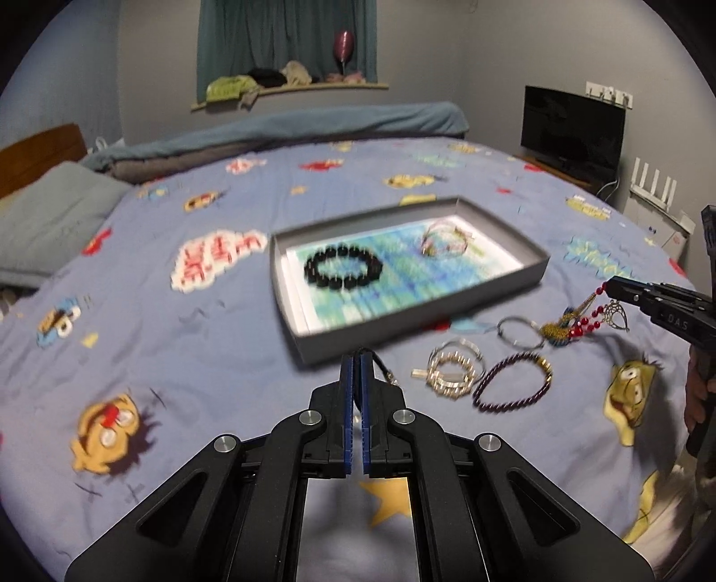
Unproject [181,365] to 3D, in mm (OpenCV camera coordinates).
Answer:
(-166, 66, 215)

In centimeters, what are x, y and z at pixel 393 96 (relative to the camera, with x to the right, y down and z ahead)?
(30.9, -172.0, 191.0)

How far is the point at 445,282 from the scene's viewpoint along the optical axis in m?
0.29

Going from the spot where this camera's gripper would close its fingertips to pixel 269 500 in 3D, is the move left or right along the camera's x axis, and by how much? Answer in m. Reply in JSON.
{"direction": "left", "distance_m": 0.019}

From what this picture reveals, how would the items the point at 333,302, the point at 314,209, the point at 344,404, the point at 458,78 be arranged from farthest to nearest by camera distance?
the point at 458,78 → the point at 314,209 → the point at 333,302 → the point at 344,404

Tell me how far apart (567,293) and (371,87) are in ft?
7.67

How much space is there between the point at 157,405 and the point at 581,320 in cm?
41.4

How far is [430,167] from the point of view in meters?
0.67

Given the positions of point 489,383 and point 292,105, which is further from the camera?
point 292,105

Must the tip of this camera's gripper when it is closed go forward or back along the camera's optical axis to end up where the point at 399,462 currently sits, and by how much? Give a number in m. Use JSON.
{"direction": "back", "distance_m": 0.066}

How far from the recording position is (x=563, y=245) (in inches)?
13.58

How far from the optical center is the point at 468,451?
68mm

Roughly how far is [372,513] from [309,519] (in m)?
0.04

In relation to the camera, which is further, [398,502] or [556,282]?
[556,282]

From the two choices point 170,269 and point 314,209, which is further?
point 314,209

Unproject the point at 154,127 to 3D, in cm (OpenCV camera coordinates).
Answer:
(-159.9, -131.8, 141.2)

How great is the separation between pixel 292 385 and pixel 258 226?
309 millimetres

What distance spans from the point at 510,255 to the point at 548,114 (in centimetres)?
154.2

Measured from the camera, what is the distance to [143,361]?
0.703 feet

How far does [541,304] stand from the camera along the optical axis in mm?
255

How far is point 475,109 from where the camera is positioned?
1.76m

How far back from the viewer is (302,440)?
2.70 inches

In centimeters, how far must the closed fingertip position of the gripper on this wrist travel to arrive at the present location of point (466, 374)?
11.4

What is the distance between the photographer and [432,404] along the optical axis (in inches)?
7.28

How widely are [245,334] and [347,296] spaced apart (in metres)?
0.11

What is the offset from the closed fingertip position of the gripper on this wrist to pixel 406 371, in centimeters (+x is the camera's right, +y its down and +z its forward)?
(3.8, 2.5, 7.9)

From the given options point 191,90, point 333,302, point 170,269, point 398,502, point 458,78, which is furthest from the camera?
point 458,78
